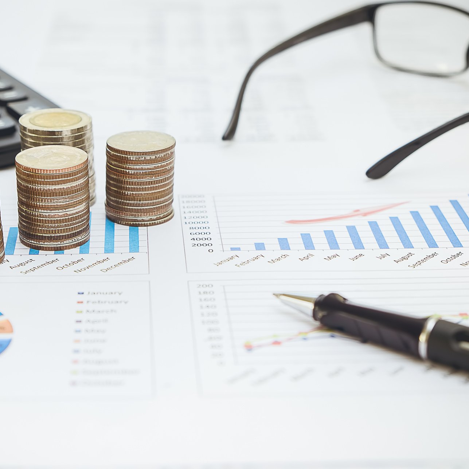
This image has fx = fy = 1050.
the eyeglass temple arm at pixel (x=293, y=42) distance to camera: 0.464 meters
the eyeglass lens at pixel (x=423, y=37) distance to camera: 0.520 meters
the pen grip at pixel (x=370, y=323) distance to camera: 0.289 meters
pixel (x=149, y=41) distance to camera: 0.512 meters
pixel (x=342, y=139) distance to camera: 0.414 meters
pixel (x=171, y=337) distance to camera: 0.297 meters
